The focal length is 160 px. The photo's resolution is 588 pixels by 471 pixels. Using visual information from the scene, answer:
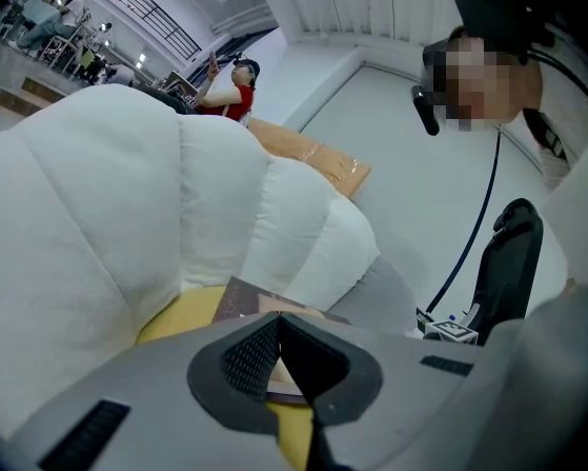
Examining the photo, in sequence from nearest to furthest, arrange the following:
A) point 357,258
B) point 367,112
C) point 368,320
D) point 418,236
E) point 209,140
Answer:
point 209,140 < point 368,320 < point 357,258 < point 418,236 < point 367,112

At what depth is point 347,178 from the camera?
902mm

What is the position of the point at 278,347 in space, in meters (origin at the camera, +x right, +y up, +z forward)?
(-0.010, -0.078, 0.096)

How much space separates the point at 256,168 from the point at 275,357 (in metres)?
0.301

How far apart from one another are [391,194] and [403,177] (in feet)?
0.550

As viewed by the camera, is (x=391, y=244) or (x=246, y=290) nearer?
(x=246, y=290)

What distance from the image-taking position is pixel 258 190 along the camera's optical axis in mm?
305

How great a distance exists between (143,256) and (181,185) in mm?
103

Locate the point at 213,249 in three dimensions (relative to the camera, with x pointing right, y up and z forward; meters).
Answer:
(-0.123, -0.021, 0.222)

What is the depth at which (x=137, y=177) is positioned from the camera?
3.93 inches

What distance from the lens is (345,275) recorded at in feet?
1.224

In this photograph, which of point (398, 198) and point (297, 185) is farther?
point (398, 198)

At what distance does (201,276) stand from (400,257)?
1107 mm

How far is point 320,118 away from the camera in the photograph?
1.291m

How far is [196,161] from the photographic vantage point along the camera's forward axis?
183mm

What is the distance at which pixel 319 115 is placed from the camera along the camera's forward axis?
1.300 meters

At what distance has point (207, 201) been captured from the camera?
203 mm

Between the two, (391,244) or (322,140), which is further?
(322,140)

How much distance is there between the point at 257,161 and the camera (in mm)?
292

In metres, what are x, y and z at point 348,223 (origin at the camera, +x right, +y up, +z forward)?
(0.148, 0.031, 0.418)

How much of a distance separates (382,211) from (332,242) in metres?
0.833

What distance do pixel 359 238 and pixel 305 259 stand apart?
0.158 metres

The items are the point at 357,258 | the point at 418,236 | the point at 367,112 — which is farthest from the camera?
the point at 367,112
